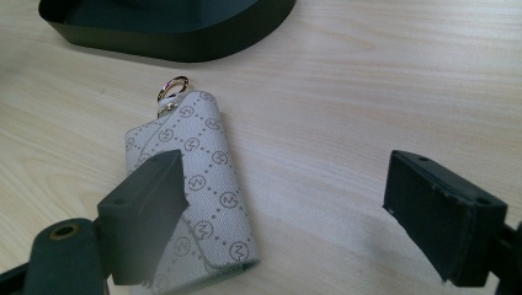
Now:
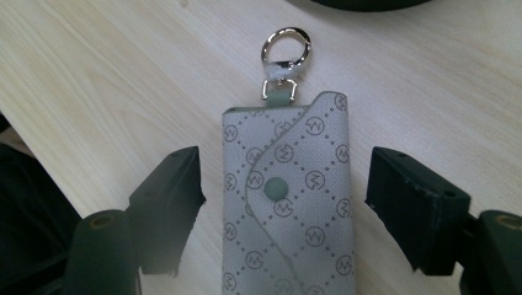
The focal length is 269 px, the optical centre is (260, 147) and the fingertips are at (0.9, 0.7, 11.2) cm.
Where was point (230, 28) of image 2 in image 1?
[137, 94]
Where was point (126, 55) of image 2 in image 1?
[55, 136]
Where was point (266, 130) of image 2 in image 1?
[154, 130]
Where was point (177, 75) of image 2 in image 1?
[96, 135]
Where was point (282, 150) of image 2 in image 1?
[164, 133]
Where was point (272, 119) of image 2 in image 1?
[159, 123]
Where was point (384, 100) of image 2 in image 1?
[248, 97]
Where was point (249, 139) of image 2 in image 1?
[142, 140]
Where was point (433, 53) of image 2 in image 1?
[271, 63]
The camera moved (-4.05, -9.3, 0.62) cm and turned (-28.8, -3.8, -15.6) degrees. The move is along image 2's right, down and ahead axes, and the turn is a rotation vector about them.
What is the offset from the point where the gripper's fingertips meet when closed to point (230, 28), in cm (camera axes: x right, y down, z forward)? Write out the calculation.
Same point in image 1: (137, 94)
Lens distortion: small
With the camera's turn undone = (137, 94) rotated by (28.8, 3.8, 15.6) degrees = (169, -115)
Shift in y = -115 − 28 = -143 px
Pixels from centre = -115 − 147 = -262 px
Depth = (focal length × move down − pixels from centre × move ahead) / shift = (269 × (-9.3) − (-262) × 0.62) / (-143) = (-2501.7 − (-162.44)) / (-143) = -2339.26 / (-143) = 16.4 cm
Right of the camera = (x − centre x) × depth / focal length = (230 − 260) × 16.4 / 269 = -1.8 cm
Down from the camera = (y − centre y) × depth / focal length = (28 − 147) × 16.4 / 269 = -7.3 cm
From the fingertips = (right, down, depth) − fingertips = (-1.8, -7.3, 16.4) − (0.9, 0.7, 11.2) = (-2.7, -8.0, 5.2) cm
Between the fingers? no
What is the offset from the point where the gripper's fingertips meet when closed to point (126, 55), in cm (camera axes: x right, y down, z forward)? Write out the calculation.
Same point in image 1: (55, 136)
Lens distortion: small
With the camera's turn undone = (55, 136) rotated by (28.8, 3.8, 15.6) degrees = (73, -77)
Shift in y = -77 − 55 = -132 px
Pixels from centre = -77 − 147 = -224 px
Depth = (focal length × move down − pixels from centre × move ahead) / shift = (269 × (-9.3) − (-224) × 0.62) / (-132) = (-2501.7 − (-138.88)) / (-132) = -2362.82 / (-132) = 17.9 cm
Right of the camera = (x − centre x) × depth / focal length = (126 − 260) × 17.9 / 269 = -8.9 cm
Down from the camera = (y − centre y) × depth / focal length = (55 − 147) × 17.9 / 269 = -6.1 cm
From the fingertips = (right, down, depth) − fingertips = (-8.9, -6.1, 17.9) − (0.9, 0.7, 11.2) = (-9.8, -6.8, 6.7) cm
Between the fingers? no
